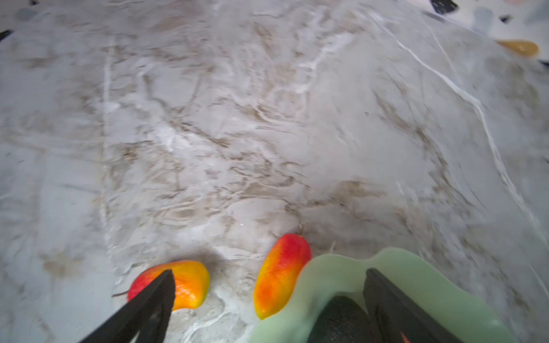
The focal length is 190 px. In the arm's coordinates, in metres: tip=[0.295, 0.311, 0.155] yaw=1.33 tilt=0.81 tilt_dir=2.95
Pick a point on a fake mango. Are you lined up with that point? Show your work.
Fake mango: at (288, 255)
Spot straight below the gripper: (274, 260)
Gap right in the image ≈ 0.014 m
Gap up in the image ≈ 0.006 m
Image right, in the arm's axes = (cos(yaw), sin(yaw)) = (cos(1.33), sin(1.33)) = (0.238, 0.971)
Image up, in the arm's axes = (-sin(yaw), cos(yaw)) = (-0.971, 0.238)
Move = gap right × image right + gap up × image up = 0.014 × (0.238, 0.971) + 0.006 × (-0.971, 0.238) = (-0.002, 0.015) m
New position = tip + move = (0.295, 0.311) + (-0.002, 0.015) = (0.293, 0.326) m
Length of the move = √((-0.002)² + 0.015²) = 0.015 m
Lined up (within 0.02 m)? 0.015 < 0.02, so yes
